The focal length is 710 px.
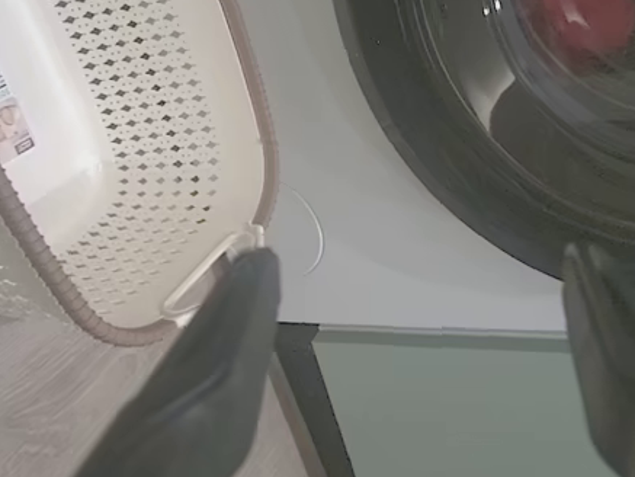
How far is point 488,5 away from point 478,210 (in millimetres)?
156

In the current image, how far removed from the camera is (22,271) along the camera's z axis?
0.432m

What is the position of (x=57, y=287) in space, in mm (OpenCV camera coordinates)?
(-140, 26, 419)

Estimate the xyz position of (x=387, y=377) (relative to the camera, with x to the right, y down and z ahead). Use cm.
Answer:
(7.7, 14.9, 77.0)

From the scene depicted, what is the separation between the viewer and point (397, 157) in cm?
61.2

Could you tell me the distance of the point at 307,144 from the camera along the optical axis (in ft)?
2.125

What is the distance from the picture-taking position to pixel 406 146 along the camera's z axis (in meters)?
0.546

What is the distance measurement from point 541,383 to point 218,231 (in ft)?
1.134

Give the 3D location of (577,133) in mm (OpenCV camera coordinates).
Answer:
(204, -84, 534)

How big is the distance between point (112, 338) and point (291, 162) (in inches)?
10.68

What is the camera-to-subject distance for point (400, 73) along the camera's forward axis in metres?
0.526

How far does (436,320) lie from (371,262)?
0.085 meters

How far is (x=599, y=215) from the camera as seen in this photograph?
1.720 feet

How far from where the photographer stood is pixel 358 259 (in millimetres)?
688

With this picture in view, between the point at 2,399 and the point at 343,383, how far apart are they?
0.351 m

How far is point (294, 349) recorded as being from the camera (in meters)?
0.857

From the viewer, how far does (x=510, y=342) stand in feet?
2.230

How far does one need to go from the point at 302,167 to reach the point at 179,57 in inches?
5.60
